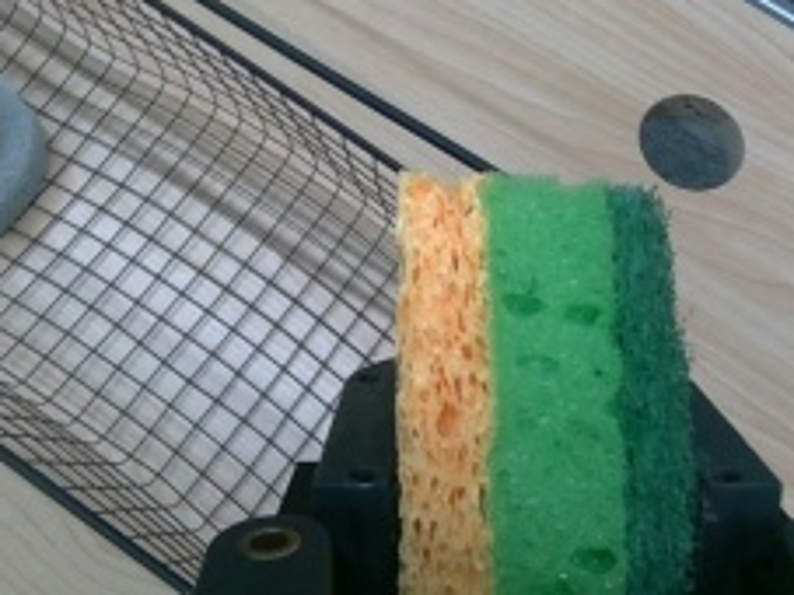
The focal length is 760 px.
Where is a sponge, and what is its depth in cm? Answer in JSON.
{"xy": [547, 530], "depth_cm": 7.0}
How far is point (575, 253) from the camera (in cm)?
7.7
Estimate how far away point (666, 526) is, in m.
0.070
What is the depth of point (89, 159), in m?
0.324
